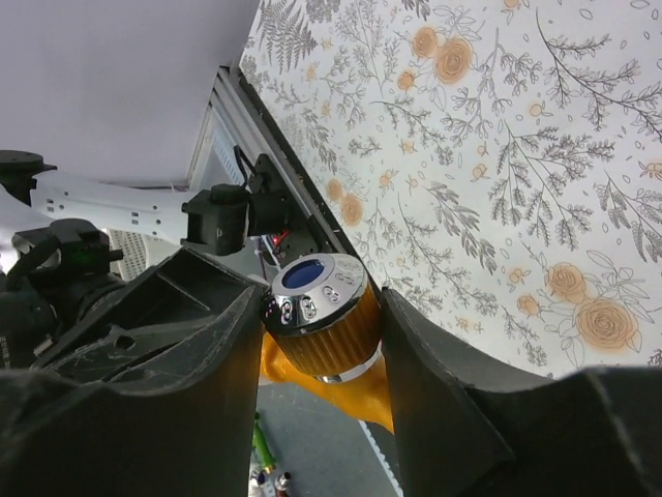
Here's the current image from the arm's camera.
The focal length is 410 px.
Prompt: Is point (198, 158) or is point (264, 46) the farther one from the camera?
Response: point (198, 158)

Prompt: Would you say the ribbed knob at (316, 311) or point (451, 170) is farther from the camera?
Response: point (451, 170)

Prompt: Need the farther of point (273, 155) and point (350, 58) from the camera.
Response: point (273, 155)

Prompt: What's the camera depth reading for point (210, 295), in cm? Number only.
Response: 21.7

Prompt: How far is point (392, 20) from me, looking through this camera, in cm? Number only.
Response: 42.2

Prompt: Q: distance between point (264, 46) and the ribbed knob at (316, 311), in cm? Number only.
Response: 58.9

